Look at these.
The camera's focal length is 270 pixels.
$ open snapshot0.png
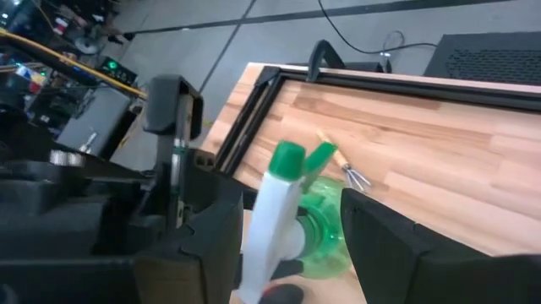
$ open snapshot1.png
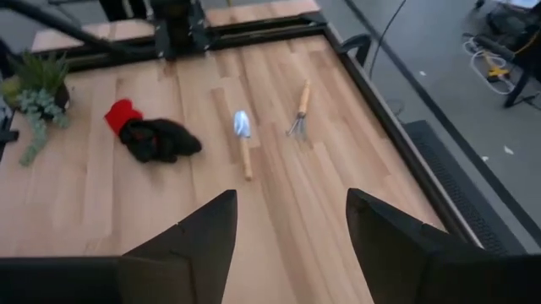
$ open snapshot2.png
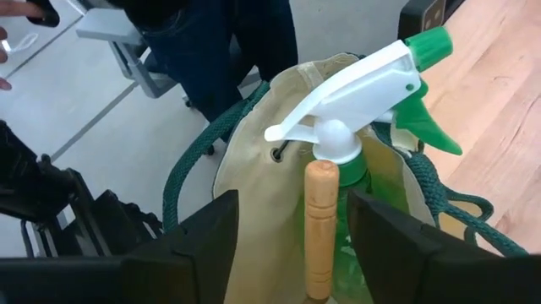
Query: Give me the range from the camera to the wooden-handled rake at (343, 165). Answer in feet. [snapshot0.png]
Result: 1.5
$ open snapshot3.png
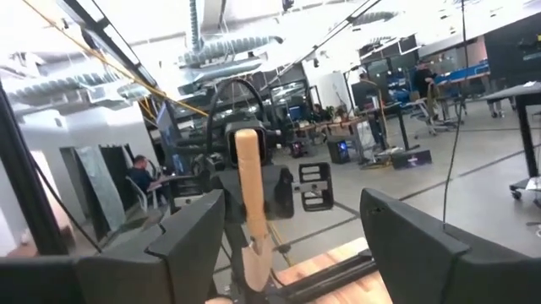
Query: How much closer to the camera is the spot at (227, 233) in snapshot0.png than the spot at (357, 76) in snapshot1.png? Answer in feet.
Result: 1.8
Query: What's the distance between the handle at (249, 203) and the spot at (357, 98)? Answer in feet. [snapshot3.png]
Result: 17.7
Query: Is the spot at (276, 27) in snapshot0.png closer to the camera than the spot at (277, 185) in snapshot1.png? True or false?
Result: false
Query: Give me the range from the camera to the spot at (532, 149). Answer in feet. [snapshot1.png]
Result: 5.3
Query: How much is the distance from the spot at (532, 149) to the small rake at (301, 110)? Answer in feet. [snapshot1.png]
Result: 6.0
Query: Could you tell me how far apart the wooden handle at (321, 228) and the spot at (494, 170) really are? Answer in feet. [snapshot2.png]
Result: 0.7
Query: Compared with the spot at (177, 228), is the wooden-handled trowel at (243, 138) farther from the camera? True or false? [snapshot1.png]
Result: true
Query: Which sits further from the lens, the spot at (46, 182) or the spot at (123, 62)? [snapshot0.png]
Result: spot at (123, 62)
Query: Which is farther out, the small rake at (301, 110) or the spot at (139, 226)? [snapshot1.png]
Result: small rake at (301, 110)
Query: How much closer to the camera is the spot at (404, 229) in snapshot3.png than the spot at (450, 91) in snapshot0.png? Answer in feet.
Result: 1.1
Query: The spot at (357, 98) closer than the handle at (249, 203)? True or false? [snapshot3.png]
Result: false
